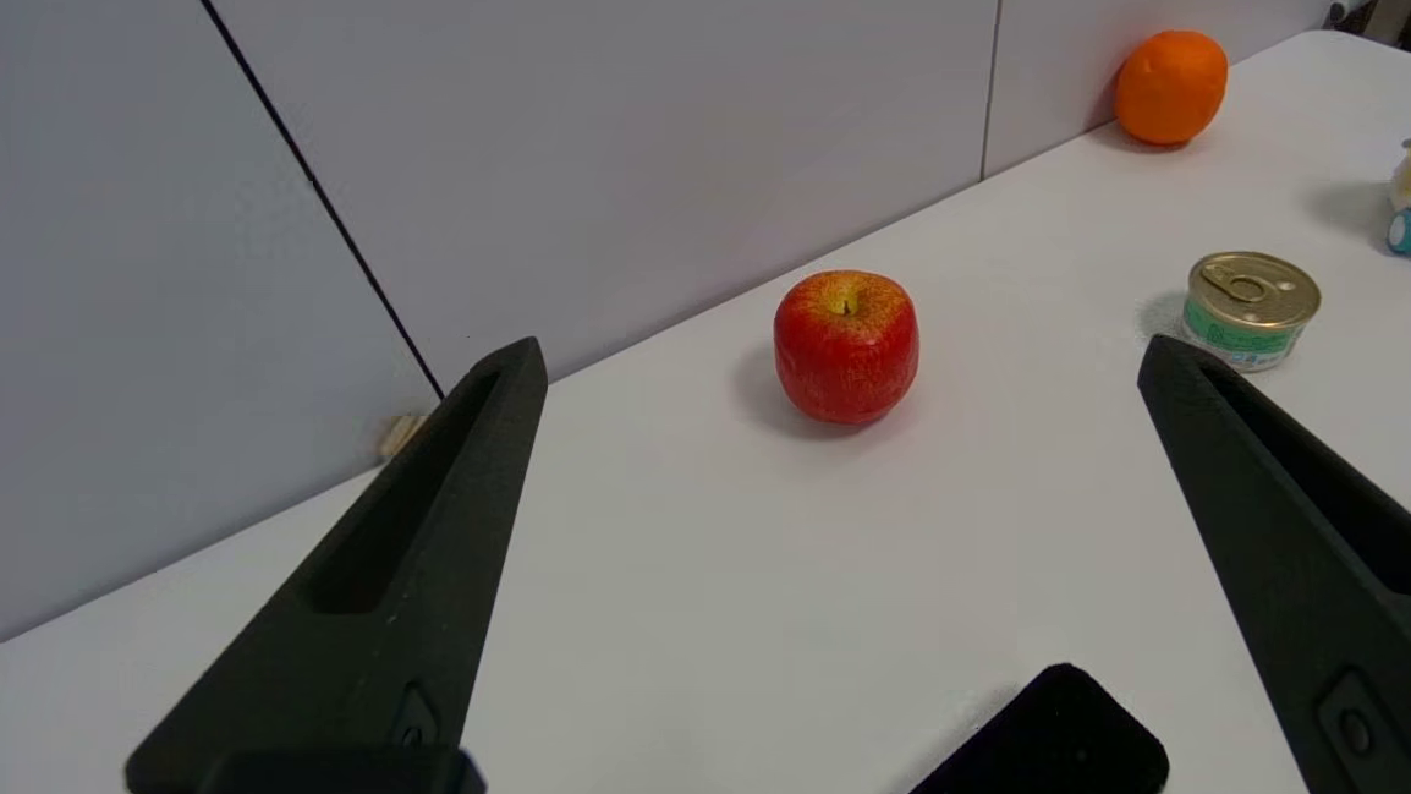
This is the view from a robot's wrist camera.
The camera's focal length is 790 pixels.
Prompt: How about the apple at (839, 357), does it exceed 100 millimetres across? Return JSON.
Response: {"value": false}

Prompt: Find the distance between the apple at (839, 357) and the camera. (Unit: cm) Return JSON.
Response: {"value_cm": 39.5}

